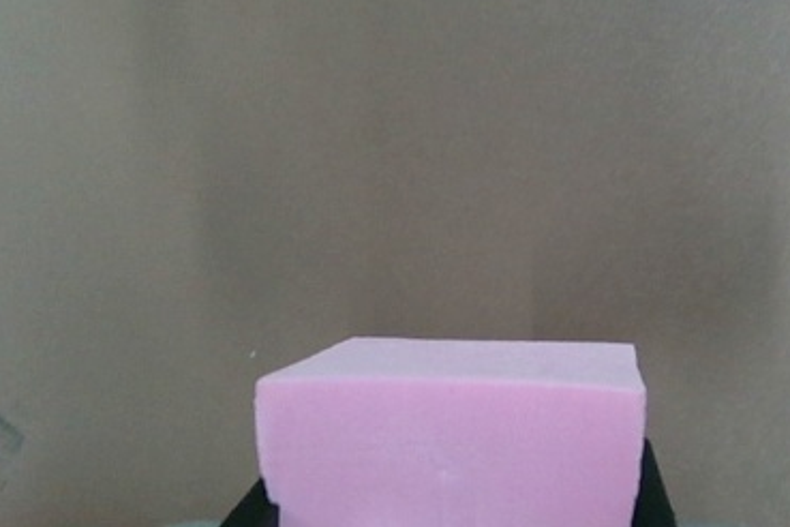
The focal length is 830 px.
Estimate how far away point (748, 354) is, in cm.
20.0
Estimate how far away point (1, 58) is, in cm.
23.9
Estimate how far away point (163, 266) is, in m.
0.23
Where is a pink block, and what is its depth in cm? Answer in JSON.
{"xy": [452, 480], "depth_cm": 12.8}
